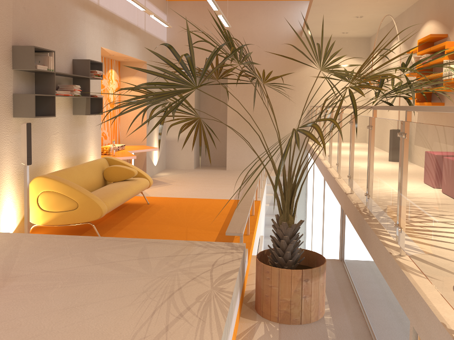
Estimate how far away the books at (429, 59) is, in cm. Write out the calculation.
Edge pixels: (421, 59), (439, 58)
True size ≈ 24.5 cm
Size in the image = √((439 - 421)² + (59 - 58)²) = 18 px
Focal length ≈ 470 px
Depth = focal length · true size / size in the image = 470 · 24.5 / 18 = 639.7 cm
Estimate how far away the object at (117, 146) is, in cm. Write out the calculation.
Edge pixels: (106, 145), (125, 145)
True size ≈ 37.3 cm
Size in the image = 125 - 106 = 19 px
Depth = focal length · true size / size in the image = 470 · 37.3 / 19 = 922.7 cm
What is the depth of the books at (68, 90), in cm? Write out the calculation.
Edge pixels: (56, 90), (81, 91)
True size ≈ 32.3 cm
Size in the image = √((81 - 56)² + (91 - 90)²) = 25 px
Depth = focal length · true size / size in the image = 470 · 32.3 / 25 = 607.2 cm
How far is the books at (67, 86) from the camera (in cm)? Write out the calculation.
Edge pixels: (57, 85), (80, 86)
True size ≈ 30.6 cm
Size in the image = √((80 - 57)² + (86 - 85)²) = 23 px
Depth = focal length · true size / size in the image = 470 · 30.6 / 23 = 625.3 cm
